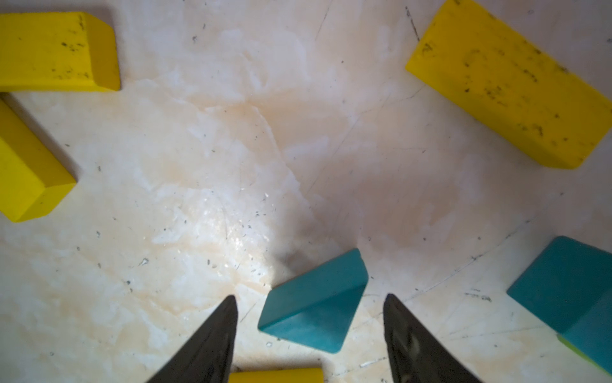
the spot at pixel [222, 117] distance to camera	118 mm
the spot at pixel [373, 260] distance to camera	127 mm
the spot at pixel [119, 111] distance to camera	119 mm
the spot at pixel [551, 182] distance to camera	117 mm
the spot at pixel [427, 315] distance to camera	131 mm
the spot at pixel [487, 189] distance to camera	119 mm
